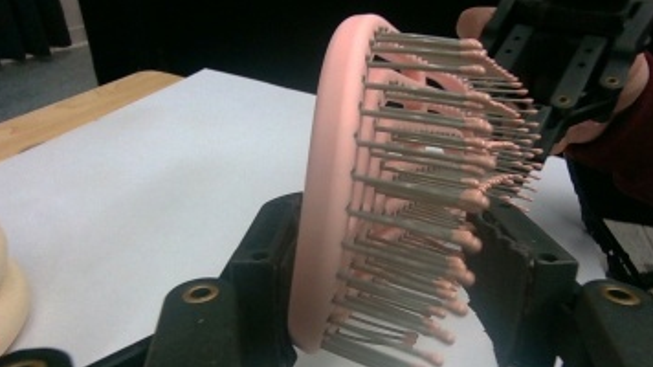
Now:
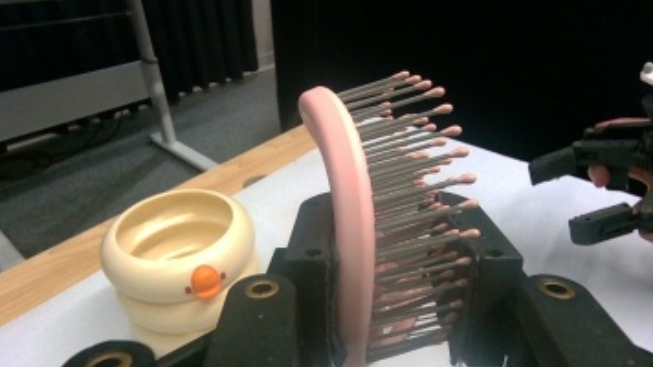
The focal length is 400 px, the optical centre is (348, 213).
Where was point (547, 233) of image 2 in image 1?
hidden
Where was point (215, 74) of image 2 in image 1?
[8, 49]
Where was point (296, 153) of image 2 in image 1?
[101, 112]
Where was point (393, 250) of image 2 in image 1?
moved
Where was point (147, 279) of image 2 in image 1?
out of view
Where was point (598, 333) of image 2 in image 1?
on the gripper
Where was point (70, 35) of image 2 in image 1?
out of view
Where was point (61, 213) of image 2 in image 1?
out of view
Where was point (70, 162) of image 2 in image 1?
out of view
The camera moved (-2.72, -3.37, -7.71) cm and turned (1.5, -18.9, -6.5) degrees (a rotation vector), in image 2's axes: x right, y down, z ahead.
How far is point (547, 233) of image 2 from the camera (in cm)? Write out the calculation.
Match in image 1: hidden, so can't triangulate
Depth by eye ≈ 44.0 cm
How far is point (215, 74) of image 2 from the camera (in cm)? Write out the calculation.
Match in image 1: (8, 49)
Lens distortion: small
Without the rotation = (8, 49) rotated by (-1.5, 18.9, 6.5) degrees = (208, 65)
Parallax in y = 65 − 74 = -9 px, too small to triangulate
Depth by eye ≈ 241.3 cm
